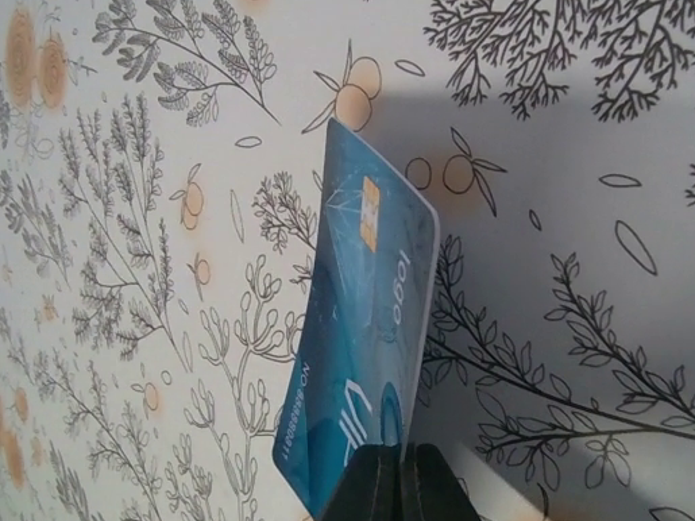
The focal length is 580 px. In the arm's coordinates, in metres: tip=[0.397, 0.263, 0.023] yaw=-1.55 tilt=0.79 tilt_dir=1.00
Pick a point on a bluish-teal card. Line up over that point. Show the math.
Bluish-teal card: at (350, 401)
Where the gripper would land: (455, 451)
Gap right in the picture ≈ -0.017 m
Gap up in the picture ≈ 0.008 m
Picture right, in the arm's axes = (cos(yaw), sin(yaw)) = (cos(-1.55), sin(-1.55)) = (0.021, -1.000)
Picture up, in the arm's axes = (-sin(yaw), cos(yaw)) = (1.000, 0.021)
Move = gap right × picture right + gap up × picture up = -0.017 × (0.021, -1.000) + 0.008 × (1.000, 0.021) = (0.008, 0.017) m
Goal = tip + move = (0.397, 0.263) + (0.008, 0.017) = (0.405, 0.280) m
Distance to move = √(0.008² + 0.017²) = 0.019 m
Lined up already (within 0.02 m)? 0.019 < 0.02, so yes
